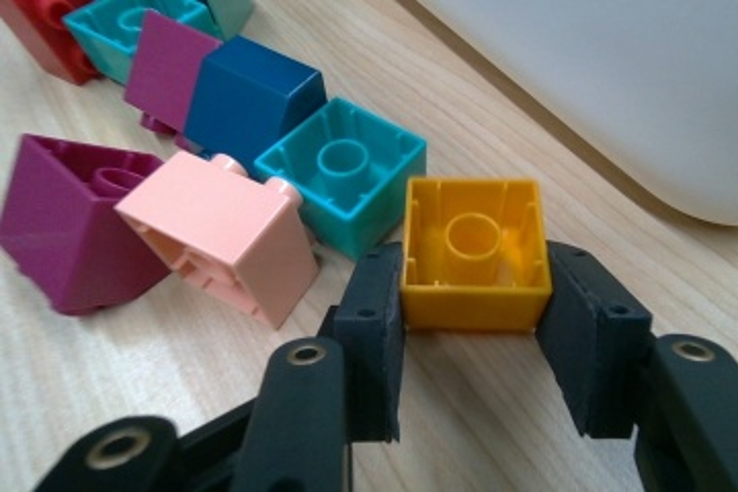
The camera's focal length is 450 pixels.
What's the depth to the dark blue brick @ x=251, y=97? 0.116 m
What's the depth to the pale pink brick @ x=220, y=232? 0.090 m
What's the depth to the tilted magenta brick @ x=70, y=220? 0.098 m
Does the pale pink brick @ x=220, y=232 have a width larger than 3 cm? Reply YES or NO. YES
